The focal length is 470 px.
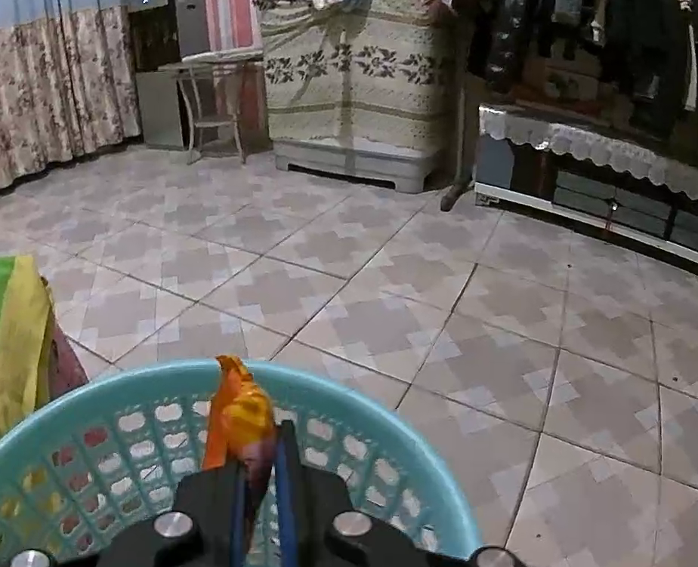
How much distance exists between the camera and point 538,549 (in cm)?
63.5

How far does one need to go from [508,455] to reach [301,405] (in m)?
0.70

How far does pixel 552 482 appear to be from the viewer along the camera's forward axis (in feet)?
2.47

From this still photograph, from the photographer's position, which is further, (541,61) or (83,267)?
(541,61)

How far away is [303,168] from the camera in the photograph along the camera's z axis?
218.6 cm

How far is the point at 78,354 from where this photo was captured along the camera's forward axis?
0.98 m

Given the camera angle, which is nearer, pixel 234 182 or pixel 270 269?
pixel 270 269

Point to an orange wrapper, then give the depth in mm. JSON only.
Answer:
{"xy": [243, 407], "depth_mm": 107}

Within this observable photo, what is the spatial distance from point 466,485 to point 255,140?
218.5cm

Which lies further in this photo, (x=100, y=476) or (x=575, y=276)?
(x=575, y=276)

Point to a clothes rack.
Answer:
(631,7)

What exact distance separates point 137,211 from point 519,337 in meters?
1.50

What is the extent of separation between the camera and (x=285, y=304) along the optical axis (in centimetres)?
120.2

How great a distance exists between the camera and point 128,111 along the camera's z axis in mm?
2586

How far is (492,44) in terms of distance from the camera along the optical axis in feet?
4.66

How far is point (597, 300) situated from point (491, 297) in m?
0.37

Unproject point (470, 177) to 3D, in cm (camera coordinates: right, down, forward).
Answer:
(56.0, -47.6, 201.5)

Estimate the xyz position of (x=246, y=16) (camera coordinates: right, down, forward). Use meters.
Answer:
(-0.509, -1.543, 2.307)

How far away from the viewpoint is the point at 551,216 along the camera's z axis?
5.933 ft
